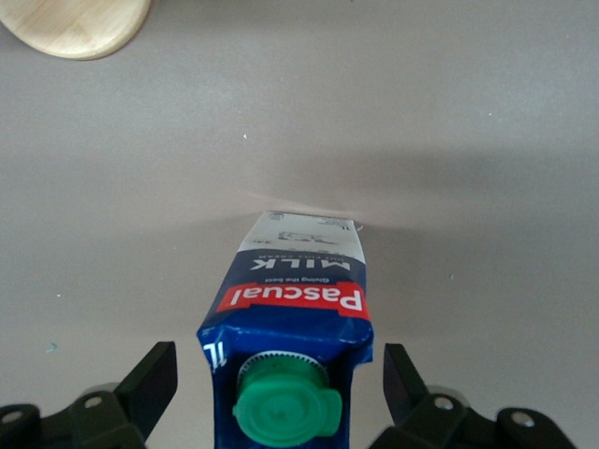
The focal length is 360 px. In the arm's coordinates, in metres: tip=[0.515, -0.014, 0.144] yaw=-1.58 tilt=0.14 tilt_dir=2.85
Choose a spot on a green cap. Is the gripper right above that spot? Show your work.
Green cap: at (285, 407)
Spot straight below the gripper: (279, 365)
Error right in the image ≈ 0.007 m
Error up in the image ≈ 0.014 m (measured parallel to the ground, though from here the point appears below the landing spot)
Image right, in the arm's axes = (cos(yaw), sin(yaw)) = (cos(-1.58), sin(-1.58)) = (-0.009, -1.000)
Image up, in the arm's axes = (-sin(yaw), cos(yaw)) = (1.000, -0.009)
Move = error right * image right + error up * image up = 0.007 * (-0.009, -1.000) + 0.014 * (1.000, -0.009) = (0.014, -0.007) m
Goal = tip + move = (0.515, -0.014) + (0.014, -0.007) = (0.529, -0.021) m
Length of the move = sqrt(0.014^2 + (-0.007)^2) = 0.016 m
Lined up (within 0.02 m)? 0.016 < 0.02, so yes
